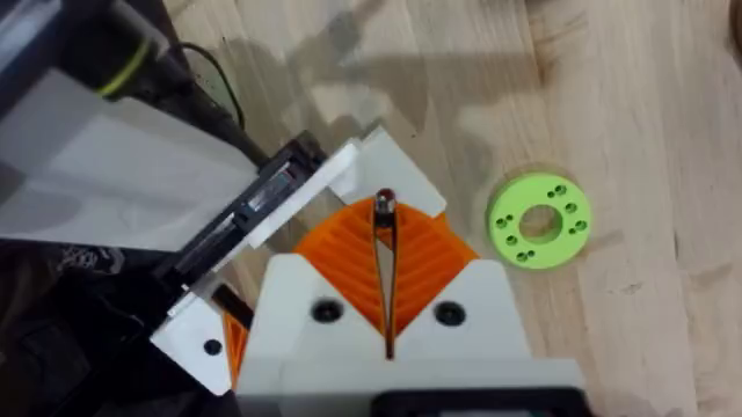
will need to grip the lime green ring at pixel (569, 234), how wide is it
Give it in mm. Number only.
89
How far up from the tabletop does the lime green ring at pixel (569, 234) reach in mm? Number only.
21
